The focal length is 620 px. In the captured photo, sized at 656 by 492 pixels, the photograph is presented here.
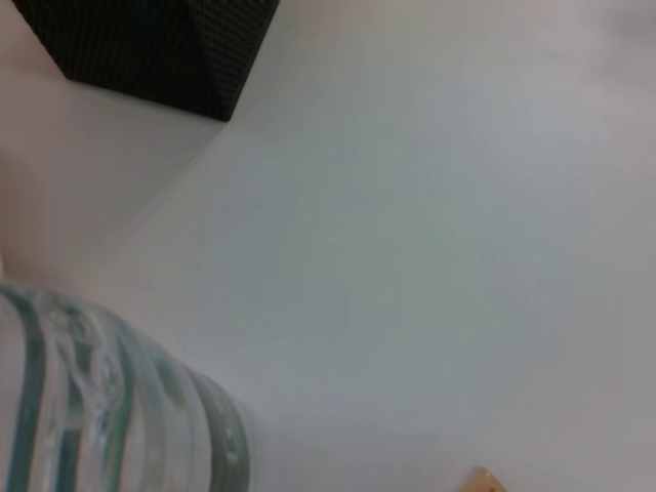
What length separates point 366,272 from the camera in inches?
8.59

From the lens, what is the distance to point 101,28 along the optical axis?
0.665ft

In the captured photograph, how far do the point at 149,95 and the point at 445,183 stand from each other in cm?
11.6

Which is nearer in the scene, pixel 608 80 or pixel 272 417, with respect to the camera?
pixel 272 417

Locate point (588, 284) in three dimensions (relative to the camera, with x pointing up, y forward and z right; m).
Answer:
(-0.012, 0.214, 0.091)

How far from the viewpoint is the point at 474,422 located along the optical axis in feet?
0.66

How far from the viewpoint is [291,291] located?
0.712 feet

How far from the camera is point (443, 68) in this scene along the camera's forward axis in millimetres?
245

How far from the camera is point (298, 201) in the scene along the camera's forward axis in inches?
8.99

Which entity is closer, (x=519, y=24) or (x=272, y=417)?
(x=272, y=417)

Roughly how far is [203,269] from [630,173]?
157mm

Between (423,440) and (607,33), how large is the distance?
0.17 metres

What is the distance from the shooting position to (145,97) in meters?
0.24

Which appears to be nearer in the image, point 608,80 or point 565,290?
point 565,290

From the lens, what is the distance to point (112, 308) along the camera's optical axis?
217 mm

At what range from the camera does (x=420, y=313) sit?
21.3 cm

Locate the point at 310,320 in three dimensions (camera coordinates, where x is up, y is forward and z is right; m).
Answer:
(-0.025, 0.213, -0.004)

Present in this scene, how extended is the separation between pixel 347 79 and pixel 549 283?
10.8 centimetres

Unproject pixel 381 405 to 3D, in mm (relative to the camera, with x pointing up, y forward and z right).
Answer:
(-51, 203, 20)

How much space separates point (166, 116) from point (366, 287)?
0.10 meters

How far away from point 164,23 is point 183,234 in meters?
0.07
